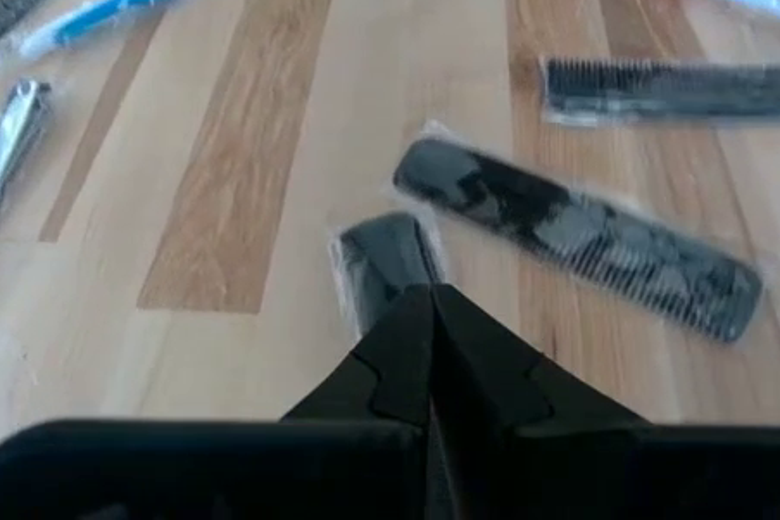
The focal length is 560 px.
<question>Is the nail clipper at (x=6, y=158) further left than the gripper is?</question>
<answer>yes</answer>
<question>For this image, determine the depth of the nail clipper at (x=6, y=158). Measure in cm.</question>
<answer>24.2cm</answer>
